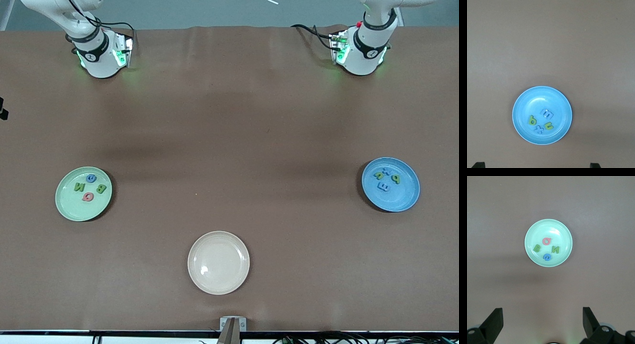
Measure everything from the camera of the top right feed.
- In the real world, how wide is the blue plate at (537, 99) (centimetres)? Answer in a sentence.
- The real width of the blue plate at (537, 99) is roughly 20.1 cm.
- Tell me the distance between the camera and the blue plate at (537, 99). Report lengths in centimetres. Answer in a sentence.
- The z-distance from the camera to the blue plate at (537, 99) is 60.4 cm.
